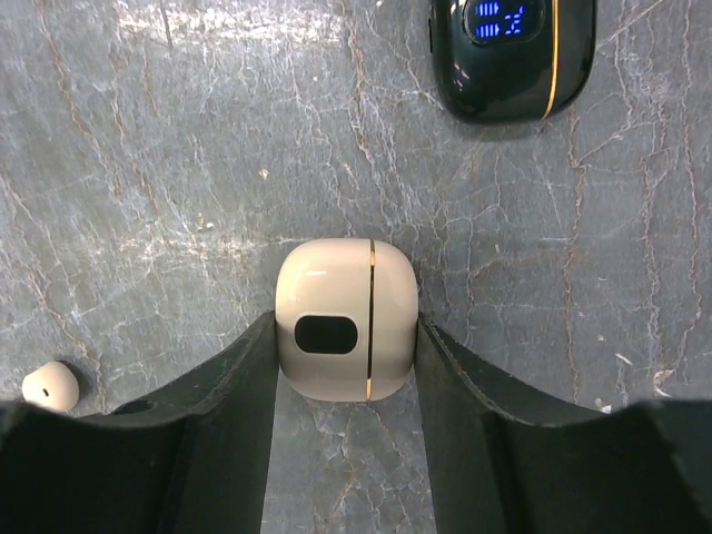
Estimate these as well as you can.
Not the pixel distance, the real one: how far is the point at (324, 333) from the point at (373, 225), in mm? 41 millimetres.
Where in the image can you see the closed black charging case? Not visible? Then just say none. (512, 56)
Find a closed cream-white charging case. Give the pixel, then the depth in mm. Not visible? Then just say none. (345, 319), 128 millimetres
How far does the camera sit from the point at (266, 156), in mm? 140 millimetres.
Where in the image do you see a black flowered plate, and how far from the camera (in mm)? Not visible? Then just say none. none
